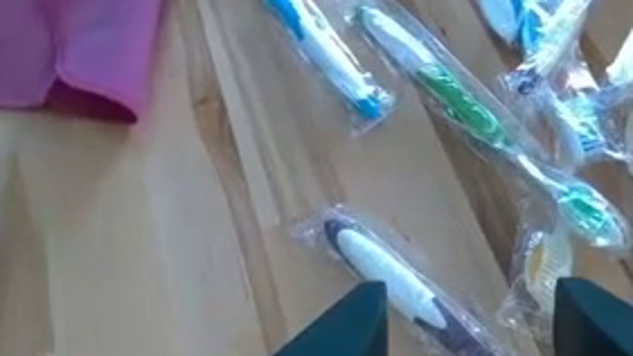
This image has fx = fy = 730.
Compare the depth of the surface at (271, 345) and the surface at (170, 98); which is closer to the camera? the surface at (271, 345)
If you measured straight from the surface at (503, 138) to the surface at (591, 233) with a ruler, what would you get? approx. 6.4 cm
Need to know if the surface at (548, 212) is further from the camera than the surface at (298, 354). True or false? true
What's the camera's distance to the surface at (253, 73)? approx. 36.9 cm
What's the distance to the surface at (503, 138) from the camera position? approx. 30.8 cm
